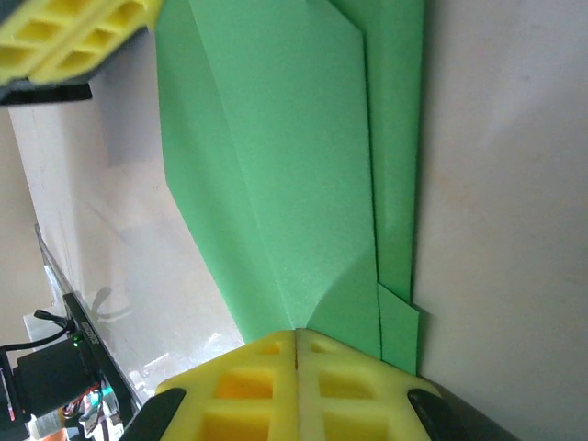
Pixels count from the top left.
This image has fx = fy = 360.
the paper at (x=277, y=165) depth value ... 3.2 in.
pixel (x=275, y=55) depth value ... 2.8 in.
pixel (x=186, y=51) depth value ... 3.8 in.
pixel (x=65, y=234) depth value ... 14.6 in.
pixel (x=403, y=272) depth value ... 2.6 in.
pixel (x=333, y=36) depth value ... 2.4 in.
